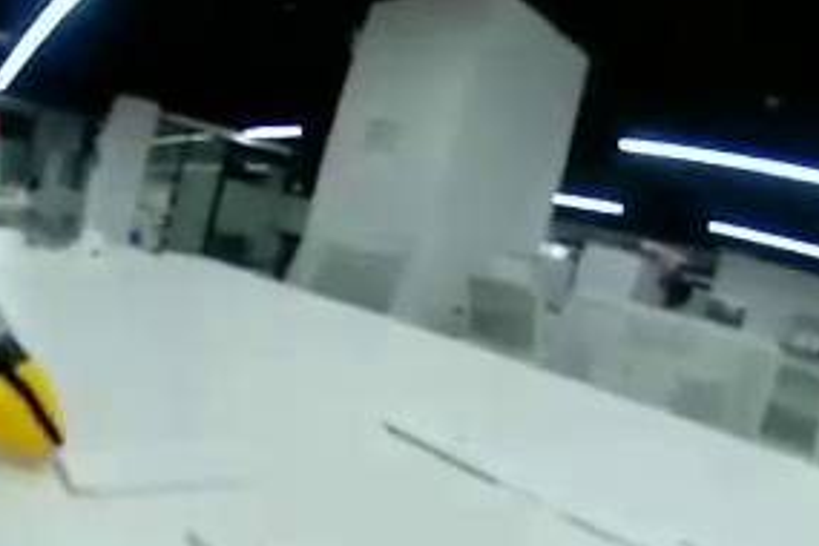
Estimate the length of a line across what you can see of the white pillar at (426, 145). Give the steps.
Real span ≈ 138.3 cm
Edge pixels: (337, 120), (558, 183)
Span in pixels = √((558 - 337)² + (183 - 120)²) = 230 px
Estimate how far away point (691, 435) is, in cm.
70.5
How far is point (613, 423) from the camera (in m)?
0.667
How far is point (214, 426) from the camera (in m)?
0.352
